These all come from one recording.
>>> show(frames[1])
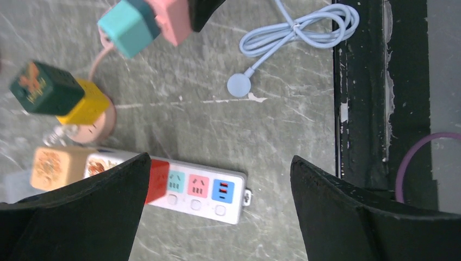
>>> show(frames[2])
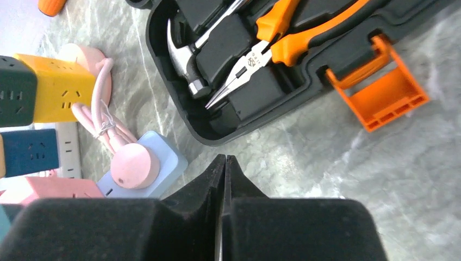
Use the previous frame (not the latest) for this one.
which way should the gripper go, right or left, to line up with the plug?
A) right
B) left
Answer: B)
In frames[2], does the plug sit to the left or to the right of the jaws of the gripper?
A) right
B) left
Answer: B)
